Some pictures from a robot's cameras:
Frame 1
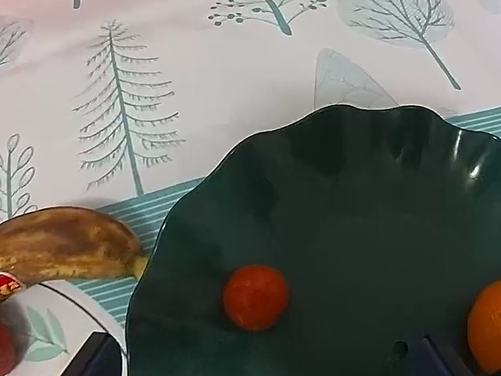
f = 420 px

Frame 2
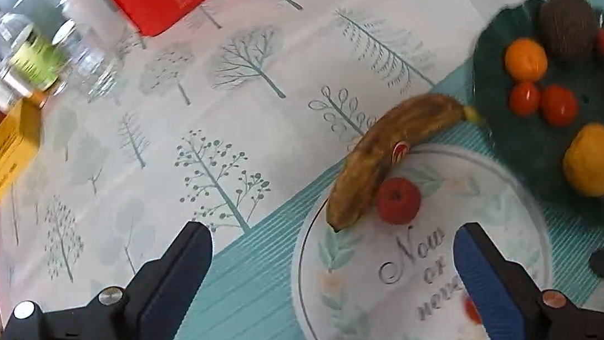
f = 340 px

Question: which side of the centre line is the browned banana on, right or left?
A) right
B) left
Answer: A

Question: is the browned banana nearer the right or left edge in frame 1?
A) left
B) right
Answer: A

